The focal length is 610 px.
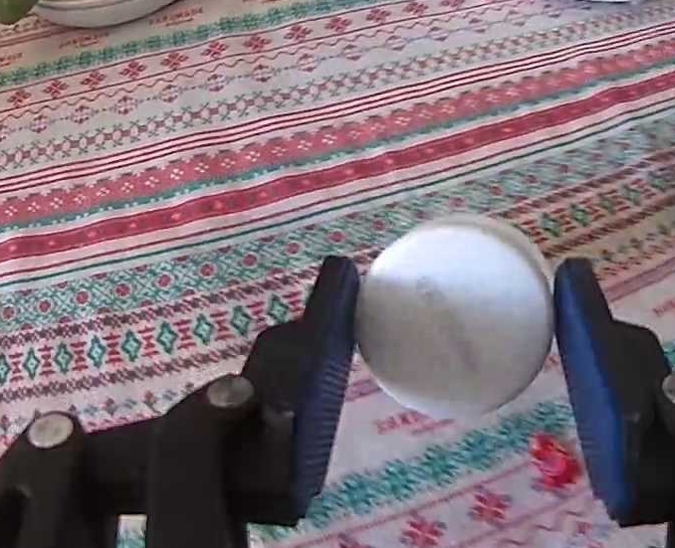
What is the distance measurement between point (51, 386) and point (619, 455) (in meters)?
0.261

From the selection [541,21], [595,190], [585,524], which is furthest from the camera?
[541,21]

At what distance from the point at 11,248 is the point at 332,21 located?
25.7cm

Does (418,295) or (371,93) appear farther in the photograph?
(371,93)

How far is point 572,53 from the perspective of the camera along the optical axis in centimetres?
36.8

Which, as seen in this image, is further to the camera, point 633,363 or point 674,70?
point 674,70

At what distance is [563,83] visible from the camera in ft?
1.161

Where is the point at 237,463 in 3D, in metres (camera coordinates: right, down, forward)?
(-0.014, 0.025, 0.078)

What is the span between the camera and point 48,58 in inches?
15.30

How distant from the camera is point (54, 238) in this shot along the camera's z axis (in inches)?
12.17

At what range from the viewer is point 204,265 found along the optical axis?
0.299m

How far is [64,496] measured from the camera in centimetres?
6.6

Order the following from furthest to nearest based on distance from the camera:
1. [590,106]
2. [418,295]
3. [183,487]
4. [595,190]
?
[590,106]
[595,190]
[418,295]
[183,487]

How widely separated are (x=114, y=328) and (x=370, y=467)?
0.437ft

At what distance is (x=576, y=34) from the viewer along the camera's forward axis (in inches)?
14.89

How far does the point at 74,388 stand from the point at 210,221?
4.39 inches

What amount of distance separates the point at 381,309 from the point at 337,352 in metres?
0.013

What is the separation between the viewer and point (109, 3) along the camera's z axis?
369mm

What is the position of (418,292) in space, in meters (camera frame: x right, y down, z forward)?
(0.014, 0.003, 0.109)

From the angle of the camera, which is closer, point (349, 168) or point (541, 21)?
point (349, 168)

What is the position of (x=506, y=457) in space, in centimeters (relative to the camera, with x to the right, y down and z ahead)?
(6.6, 8.0, 24.4)

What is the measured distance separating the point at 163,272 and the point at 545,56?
27.4 centimetres

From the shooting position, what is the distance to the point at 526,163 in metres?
0.324
